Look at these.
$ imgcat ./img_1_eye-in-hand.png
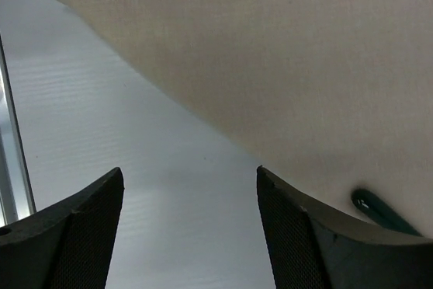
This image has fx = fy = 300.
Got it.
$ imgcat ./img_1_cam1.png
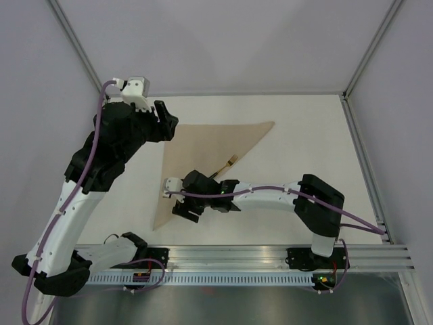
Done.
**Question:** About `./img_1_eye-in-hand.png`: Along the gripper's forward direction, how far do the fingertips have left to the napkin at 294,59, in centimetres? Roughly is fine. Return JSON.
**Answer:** {"result_cm": 9}

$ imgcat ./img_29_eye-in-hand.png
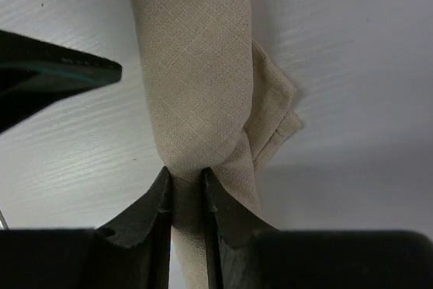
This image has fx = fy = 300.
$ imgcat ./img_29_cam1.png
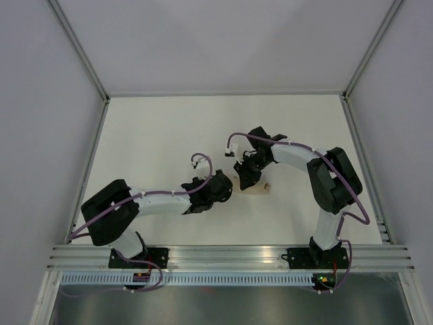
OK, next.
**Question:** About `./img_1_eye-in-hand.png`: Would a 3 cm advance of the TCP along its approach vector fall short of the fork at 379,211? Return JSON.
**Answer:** {"result": false}

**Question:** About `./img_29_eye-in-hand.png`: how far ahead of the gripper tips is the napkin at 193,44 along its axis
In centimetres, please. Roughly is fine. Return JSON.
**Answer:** {"result_cm": 2}

